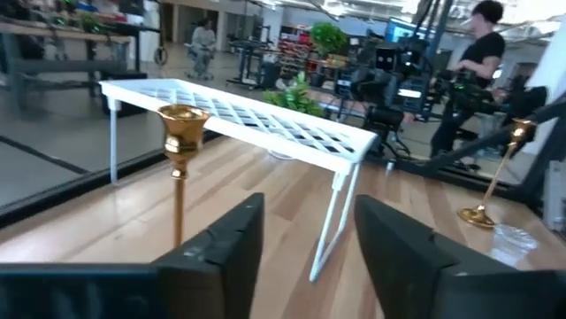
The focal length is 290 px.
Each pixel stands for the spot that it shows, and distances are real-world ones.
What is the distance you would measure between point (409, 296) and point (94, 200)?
17.41 inches

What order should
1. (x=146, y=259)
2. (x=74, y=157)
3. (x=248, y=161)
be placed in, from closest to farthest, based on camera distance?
(x=146, y=259)
(x=248, y=161)
(x=74, y=157)

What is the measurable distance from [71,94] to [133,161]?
4221 mm

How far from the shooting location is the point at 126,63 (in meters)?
3.59

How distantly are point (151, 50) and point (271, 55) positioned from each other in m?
1.73

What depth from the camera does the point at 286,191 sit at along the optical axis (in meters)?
0.52

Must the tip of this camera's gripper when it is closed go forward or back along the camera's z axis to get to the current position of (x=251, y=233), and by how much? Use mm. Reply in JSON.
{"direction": "back", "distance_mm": 28}

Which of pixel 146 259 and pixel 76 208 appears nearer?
pixel 146 259

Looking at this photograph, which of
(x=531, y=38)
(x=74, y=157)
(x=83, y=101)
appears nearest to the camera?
(x=74, y=157)

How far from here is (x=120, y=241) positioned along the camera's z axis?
333 millimetres

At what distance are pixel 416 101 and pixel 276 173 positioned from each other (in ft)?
1.02

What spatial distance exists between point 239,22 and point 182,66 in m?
1.11

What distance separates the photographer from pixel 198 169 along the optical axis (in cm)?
54.0

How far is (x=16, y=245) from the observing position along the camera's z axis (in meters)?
0.30

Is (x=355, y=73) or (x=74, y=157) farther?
(x=74, y=157)

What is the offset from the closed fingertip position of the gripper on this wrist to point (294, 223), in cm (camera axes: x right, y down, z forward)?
(0.5, 7.3, 32.0)

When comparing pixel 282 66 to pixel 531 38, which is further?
pixel 282 66

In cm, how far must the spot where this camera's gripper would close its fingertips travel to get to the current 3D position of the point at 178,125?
10.6

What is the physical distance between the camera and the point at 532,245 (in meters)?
0.31

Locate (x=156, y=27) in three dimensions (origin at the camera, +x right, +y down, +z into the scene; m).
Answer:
(-1.777, -1.843, 3.913)

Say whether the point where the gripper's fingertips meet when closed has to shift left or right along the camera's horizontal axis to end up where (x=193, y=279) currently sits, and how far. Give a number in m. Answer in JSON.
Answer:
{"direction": "left", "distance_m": 0.024}

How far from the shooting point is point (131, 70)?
3486 millimetres

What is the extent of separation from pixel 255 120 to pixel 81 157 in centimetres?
249.6

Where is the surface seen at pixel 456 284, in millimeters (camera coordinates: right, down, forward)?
(32, 23, 53)

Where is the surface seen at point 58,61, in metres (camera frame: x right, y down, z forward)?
(-2.318, -1.027, 2.901)

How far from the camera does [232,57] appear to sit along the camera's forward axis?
4.49 metres

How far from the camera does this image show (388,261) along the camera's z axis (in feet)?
0.26
